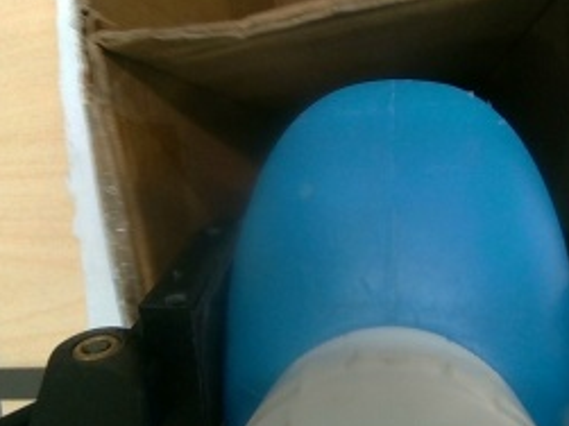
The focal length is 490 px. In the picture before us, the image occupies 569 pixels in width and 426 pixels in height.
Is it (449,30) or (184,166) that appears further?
(184,166)

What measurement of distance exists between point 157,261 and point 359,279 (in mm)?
43

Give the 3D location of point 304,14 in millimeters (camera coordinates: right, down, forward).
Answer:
(4, -35, 88)

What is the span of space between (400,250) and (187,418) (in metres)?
0.041

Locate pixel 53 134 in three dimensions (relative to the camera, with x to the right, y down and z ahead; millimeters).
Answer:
(-138, -47, 311)

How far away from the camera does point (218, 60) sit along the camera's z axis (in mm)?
108

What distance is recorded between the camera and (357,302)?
2.77 inches

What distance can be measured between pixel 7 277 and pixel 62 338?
0.176ft

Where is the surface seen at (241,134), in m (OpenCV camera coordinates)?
(-0.014, -0.026, 0.164)

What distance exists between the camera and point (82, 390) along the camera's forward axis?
6.2 centimetres

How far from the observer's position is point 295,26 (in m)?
0.090

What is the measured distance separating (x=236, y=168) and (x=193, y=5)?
0.049m

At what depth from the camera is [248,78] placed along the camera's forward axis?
0.128 meters

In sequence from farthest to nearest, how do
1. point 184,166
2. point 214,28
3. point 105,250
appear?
point 105,250, point 184,166, point 214,28

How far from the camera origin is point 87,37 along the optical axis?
96 mm

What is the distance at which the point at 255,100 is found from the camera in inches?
6.29

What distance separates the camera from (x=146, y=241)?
105 millimetres

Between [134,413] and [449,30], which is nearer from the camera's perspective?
[134,413]

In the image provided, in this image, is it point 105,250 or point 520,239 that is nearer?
point 520,239

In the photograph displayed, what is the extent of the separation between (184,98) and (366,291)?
7.9 centimetres

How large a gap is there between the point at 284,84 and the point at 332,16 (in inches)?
2.07

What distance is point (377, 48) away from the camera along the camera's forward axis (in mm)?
94

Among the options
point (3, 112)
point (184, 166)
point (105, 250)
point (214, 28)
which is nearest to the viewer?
point (214, 28)
